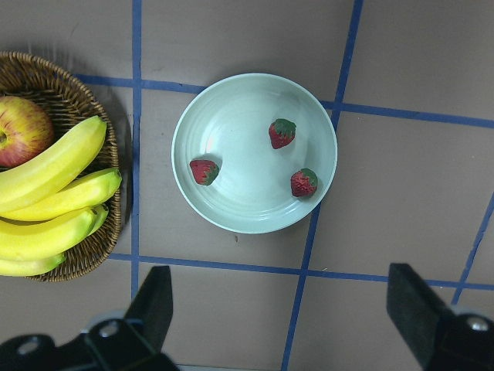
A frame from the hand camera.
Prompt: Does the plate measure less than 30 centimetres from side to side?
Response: Yes.

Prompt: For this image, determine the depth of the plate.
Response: Looks like 43.4 centimetres.

